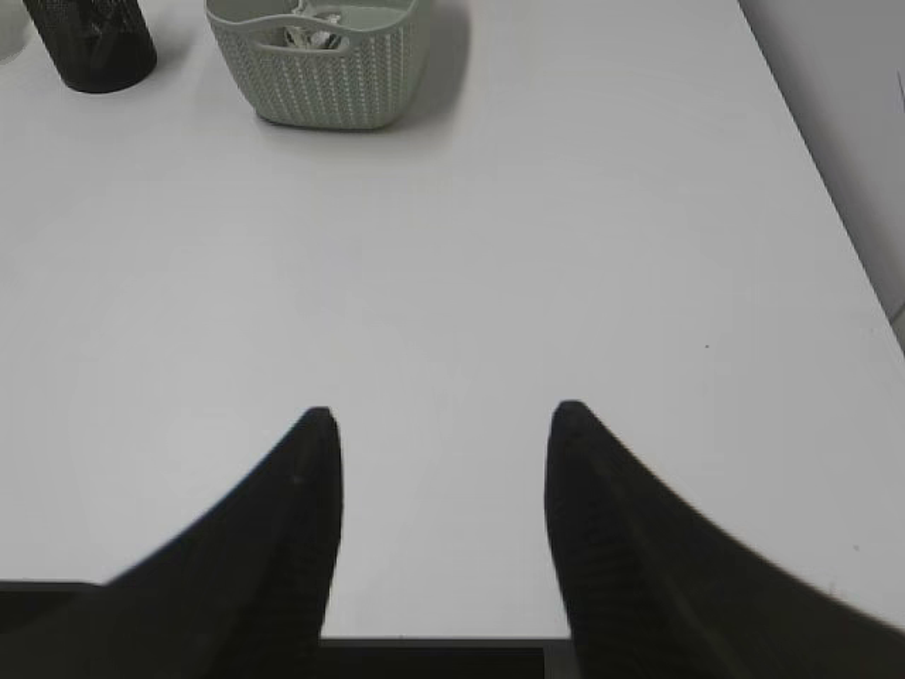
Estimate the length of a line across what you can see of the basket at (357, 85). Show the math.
Real span ≈ 13.9 cm
Edges: (228, 65), (423, 65)
Apparent span = 423 - 228 = 195 px
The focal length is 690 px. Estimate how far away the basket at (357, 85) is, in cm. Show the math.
Depth = focal length × real span / apparent span = 690 × 13.9 / 195 = 49.2 cm
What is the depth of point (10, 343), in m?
0.41
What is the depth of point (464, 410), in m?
0.38
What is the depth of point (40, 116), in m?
0.54
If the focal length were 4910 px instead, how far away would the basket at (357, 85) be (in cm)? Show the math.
Depth = focal length × real span / apparent span = 4910 × 13.9 / 195 = 350.0 cm
